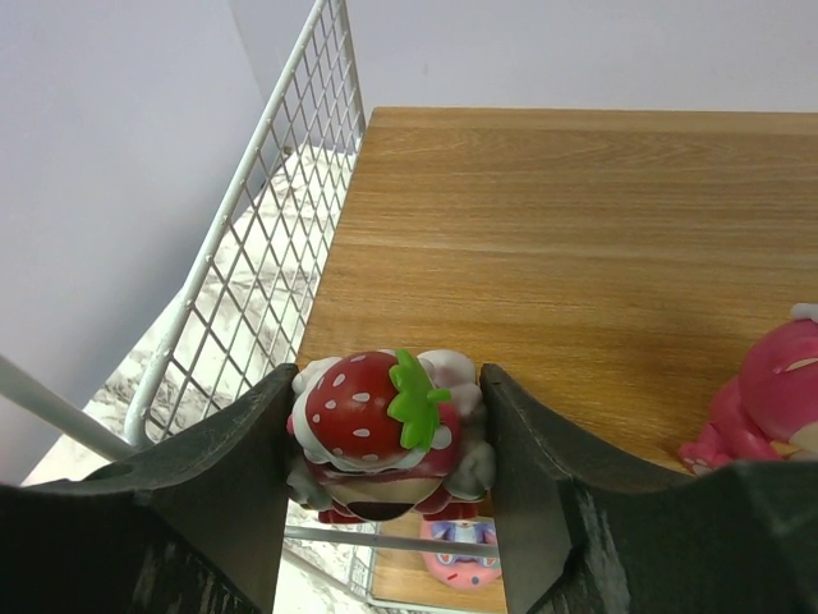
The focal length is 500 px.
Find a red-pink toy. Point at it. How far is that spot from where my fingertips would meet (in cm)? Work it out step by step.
Where the fingertips would meet: at (391, 376), depth ≈ 14.9 cm
Red-pink toy: at (387, 422), depth ≈ 10.1 cm
Ahead = object depth - fingertip depth = 10.1 - 14.9 = -4.8 cm
Right of the fingertips ≈ 0.1 cm
Down from the fingertips ≈ 0.3 cm
Distance = √(ahead² + right² + down²) = √((-4.8)² + 0.1² + 0.3²) = 4.8 cm
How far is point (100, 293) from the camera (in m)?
0.466
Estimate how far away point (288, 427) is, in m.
0.122
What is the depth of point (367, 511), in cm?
11.8
